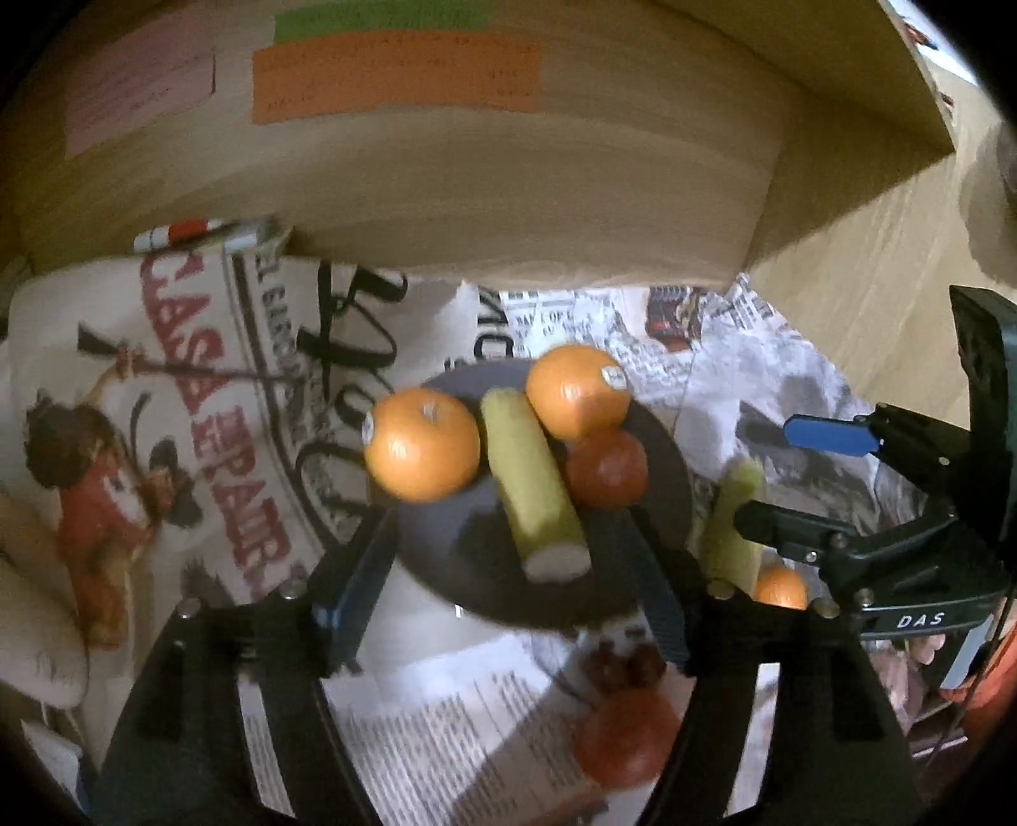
- In an unmirrored copy of the camera image, which side of the red tomato near (605, 466) would the small orange near (421, 440) appear on: left or right? Return JSON.
- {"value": "left"}
- For someone standing across from the camera and looking straight back at it, is the small orange near (421, 440) to the right or left of the red tomato near (605, 466)? Return JSON.
- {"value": "right"}
